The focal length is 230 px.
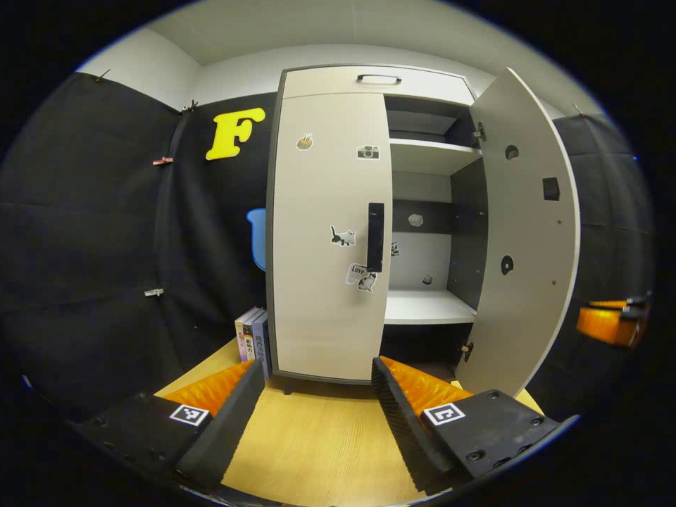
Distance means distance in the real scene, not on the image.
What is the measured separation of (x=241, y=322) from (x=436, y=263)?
2.251 ft

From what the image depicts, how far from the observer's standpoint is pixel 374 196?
0.447 meters

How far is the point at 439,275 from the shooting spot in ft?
2.422

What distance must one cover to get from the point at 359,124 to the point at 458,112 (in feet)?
1.001

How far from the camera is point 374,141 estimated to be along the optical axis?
43.3cm

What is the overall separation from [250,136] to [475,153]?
89.5 cm

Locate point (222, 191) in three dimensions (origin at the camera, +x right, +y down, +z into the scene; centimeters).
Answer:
(-50.4, -31.5, 87.1)

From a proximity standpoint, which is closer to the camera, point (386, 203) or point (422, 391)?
point (422, 391)

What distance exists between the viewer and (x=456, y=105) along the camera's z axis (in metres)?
0.405

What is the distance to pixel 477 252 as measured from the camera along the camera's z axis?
0.518 metres

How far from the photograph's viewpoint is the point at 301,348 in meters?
0.508

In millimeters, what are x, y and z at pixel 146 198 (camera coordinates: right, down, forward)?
(-877, -301, 737)

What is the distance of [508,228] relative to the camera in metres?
0.353

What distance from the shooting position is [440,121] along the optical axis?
53.5 centimetres

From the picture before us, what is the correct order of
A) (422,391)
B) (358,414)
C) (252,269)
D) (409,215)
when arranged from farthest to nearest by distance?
1. (252,269)
2. (409,215)
3. (358,414)
4. (422,391)

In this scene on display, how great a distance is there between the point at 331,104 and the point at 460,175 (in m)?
0.444

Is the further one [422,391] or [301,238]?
[301,238]

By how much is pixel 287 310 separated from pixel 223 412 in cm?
43.9

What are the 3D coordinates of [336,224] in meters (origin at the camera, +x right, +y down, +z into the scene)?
(-0.003, -0.067, 0.462)

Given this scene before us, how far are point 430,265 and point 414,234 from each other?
0.137 m

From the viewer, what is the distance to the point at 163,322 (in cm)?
83.6

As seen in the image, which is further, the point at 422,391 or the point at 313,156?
the point at 313,156

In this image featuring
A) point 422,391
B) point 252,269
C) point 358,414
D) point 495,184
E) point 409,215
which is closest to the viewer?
point 422,391
